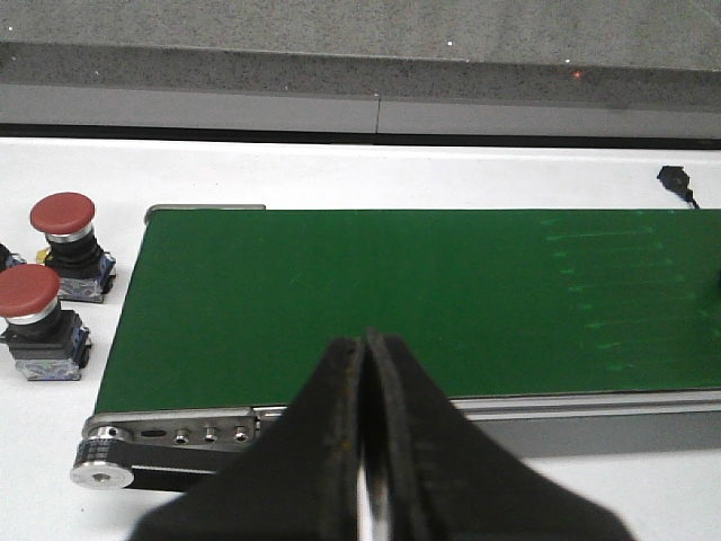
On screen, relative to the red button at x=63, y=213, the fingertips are lower.
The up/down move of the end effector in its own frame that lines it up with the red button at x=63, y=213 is 33 mm down.
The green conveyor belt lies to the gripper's right.
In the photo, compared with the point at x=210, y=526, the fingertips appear higher.
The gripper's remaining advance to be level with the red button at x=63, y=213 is 249 mm.
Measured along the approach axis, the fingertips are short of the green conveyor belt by 211 mm.
